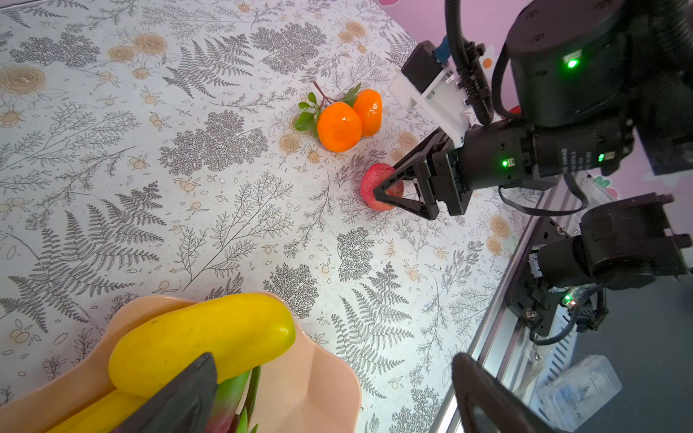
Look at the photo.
Measure how far the fruit bowl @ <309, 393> sits above or below the gripper's centerline in the wrist view. Report lengths in inches. Round it. Answer: 6 down
Check: the fruit bowl lies to the left of the end effector? (Y/N) Answer: Y
Along the gripper's forward direction, how far do the fingertips have left to the fruit bowl? Report lengths in inches. Round it. Answer: 3
How far laterally do the gripper fingers have to travel to be aligned with the yellow oblong fruit @ <239, 327>? Report lengths in inches. Round it. Answer: 3 left
